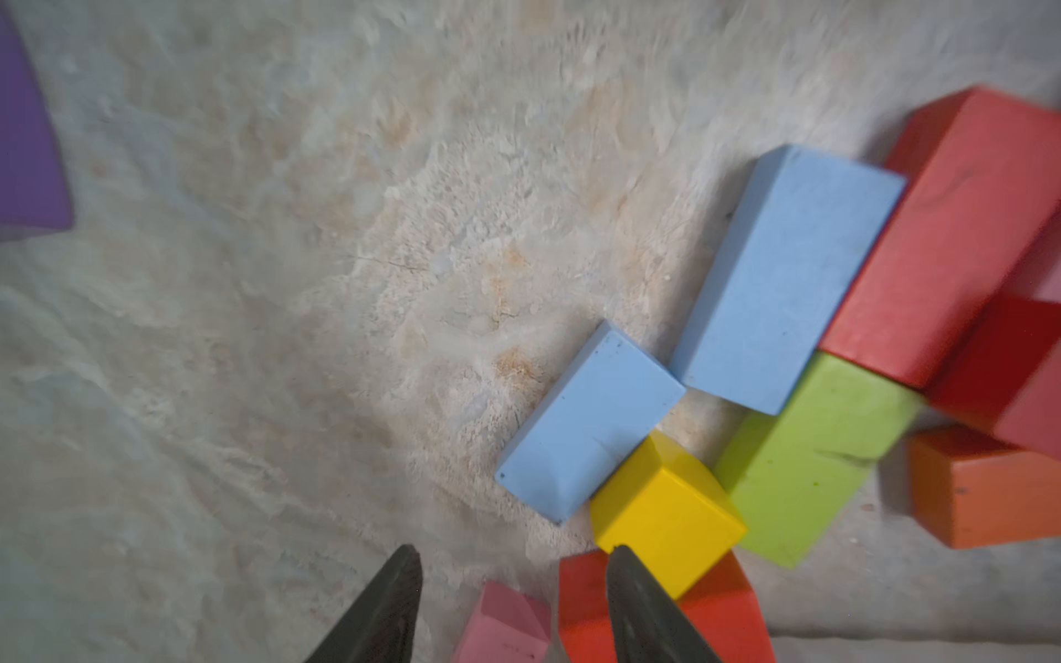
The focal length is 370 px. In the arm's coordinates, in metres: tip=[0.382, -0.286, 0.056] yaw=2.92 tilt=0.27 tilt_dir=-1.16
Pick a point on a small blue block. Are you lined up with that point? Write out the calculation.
Small blue block: at (613, 394)
Going straight down, the gripper lands at: (527, 497)
Offset right in the image ≈ 0.025 m
Offset up in the image ≈ 0.033 m
Image right, in the arm's axes = (cos(yaw), sin(yaw)) = (cos(2.92), sin(2.92)) = (-0.976, 0.220)
Image up, in the arm's axes = (-sin(yaw), cos(yaw)) = (-0.220, -0.976)
Move = offset right * image right + offset up * image up = 0.025 * (-0.976, 0.220) + 0.033 * (-0.220, -0.976) = (-0.032, -0.027) m
New position = tip + move = (0.382, -0.286) + (-0.032, -0.027) = (0.350, -0.313) m
Length of the move = sqrt((-0.032)^2 + (-0.027)^2) = 0.042 m
Lined up (within 0.02 m)? 0.042 >= 0.02, so no
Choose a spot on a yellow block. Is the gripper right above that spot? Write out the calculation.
Yellow block: at (661, 507)
Going straight down, the gripper lands at: (527, 497)
Offset right in the image ≈ 0.038 m
Offset up in the image ≈ 0.009 m (as if seen from straight overhead; perspective puts the point's pixel below the landing spot)
Image right, in the arm's axes = (cos(yaw), sin(yaw)) = (cos(2.92), sin(2.92)) = (-0.976, 0.220)
Image up, in the arm's axes = (-sin(yaw), cos(yaw)) = (-0.220, -0.976)
Move = offset right * image right + offset up * image up = 0.038 * (-0.976, 0.220) + 0.009 * (-0.220, -0.976) = (-0.039, 0.000) m
New position = tip + move = (0.382, -0.286) + (-0.039, 0.000) = (0.343, -0.286) m
Length of the move = sqrt((-0.039)^2 + 0.000^2) = 0.039 m
Lined up (within 0.02 m)? 0.039 >= 0.02, so no
